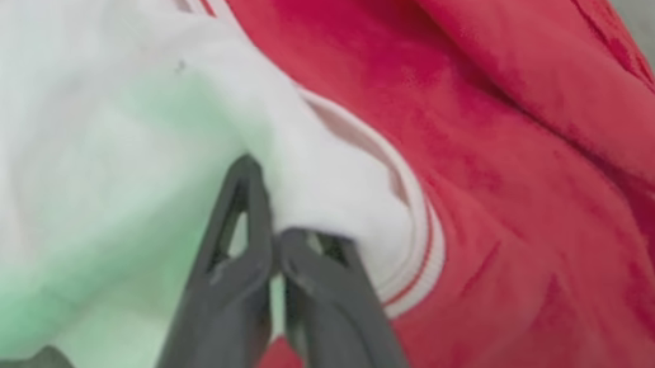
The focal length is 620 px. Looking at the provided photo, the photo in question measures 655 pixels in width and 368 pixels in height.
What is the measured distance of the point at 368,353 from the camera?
0.226 ft

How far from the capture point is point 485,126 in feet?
0.782

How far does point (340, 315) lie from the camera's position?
0.073m

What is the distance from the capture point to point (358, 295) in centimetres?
7.5

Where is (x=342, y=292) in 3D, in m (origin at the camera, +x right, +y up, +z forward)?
(0.002, -0.012, 0.076)

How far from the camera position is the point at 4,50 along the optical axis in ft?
0.412

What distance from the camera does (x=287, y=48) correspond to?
0.184 m

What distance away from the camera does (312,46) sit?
0.194 metres

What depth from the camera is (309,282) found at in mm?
77

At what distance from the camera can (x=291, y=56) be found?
183 mm

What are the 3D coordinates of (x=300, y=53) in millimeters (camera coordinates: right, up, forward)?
(-8, 40, 189)
